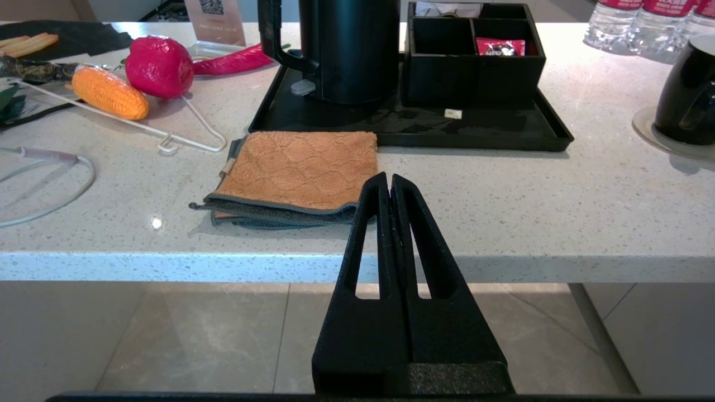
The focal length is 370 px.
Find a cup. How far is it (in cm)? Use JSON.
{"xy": [686, 105], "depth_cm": 39.3}
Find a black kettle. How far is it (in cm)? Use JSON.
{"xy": [348, 60], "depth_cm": 43.5}
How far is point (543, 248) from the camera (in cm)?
30.2
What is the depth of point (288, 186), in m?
0.326
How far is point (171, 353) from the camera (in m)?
1.134
